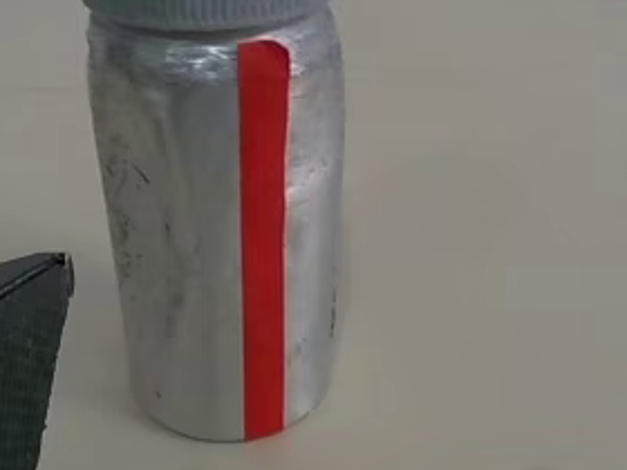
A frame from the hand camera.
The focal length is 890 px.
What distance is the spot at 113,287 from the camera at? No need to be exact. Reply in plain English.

It's about 9 inches away.

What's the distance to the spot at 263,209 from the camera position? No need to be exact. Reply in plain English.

I'd say 6 inches.

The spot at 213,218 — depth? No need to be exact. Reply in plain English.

Roughly 6 inches from the viewpoint.

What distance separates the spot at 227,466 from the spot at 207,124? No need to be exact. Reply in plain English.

3 inches

